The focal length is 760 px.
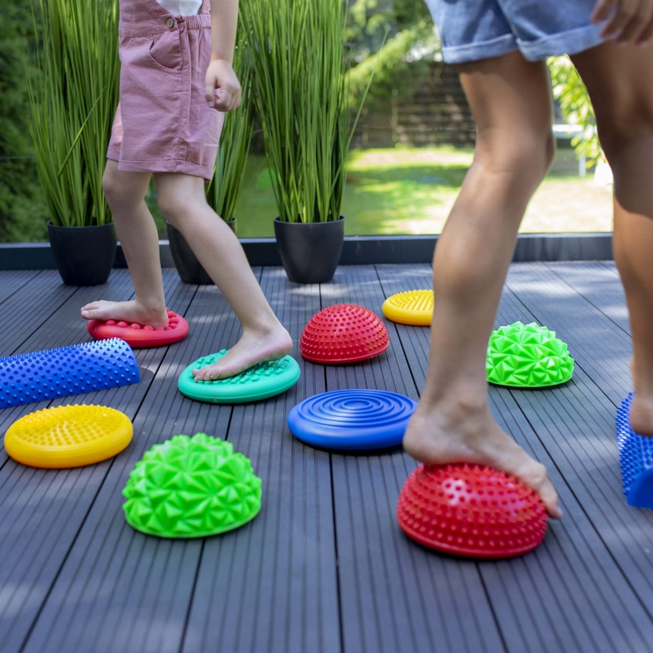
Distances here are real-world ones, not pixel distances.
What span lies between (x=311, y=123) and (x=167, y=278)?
98 centimetres

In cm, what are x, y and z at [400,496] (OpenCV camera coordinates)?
(14, 33, 147)

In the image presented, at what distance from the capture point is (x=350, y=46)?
3.75m

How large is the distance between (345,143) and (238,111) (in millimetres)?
522

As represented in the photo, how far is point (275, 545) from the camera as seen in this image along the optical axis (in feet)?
4.62

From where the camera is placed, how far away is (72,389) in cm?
218

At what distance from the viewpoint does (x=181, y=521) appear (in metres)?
1.42

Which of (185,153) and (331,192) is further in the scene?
(331,192)

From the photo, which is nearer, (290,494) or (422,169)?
(290,494)

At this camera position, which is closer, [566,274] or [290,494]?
[290,494]

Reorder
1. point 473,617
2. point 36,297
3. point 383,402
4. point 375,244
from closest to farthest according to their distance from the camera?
point 473,617 < point 383,402 < point 36,297 < point 375,244

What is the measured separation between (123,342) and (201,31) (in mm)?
935

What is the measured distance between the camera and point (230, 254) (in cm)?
217

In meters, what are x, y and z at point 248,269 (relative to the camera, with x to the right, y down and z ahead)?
(-0.22, -0.16, 2.20)

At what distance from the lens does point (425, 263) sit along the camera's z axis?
3859 mm

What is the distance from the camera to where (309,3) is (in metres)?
3.06

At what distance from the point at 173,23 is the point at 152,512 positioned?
1386 millimetres

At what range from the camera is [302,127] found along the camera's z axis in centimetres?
328

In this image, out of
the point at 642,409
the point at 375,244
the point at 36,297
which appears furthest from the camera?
the point at 375,244

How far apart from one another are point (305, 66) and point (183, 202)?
50.9 inches

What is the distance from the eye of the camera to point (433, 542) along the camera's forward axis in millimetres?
1363

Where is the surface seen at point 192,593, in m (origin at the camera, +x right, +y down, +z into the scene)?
(-0.22, 0.44, 1.27)

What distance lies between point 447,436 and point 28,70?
10.1ft
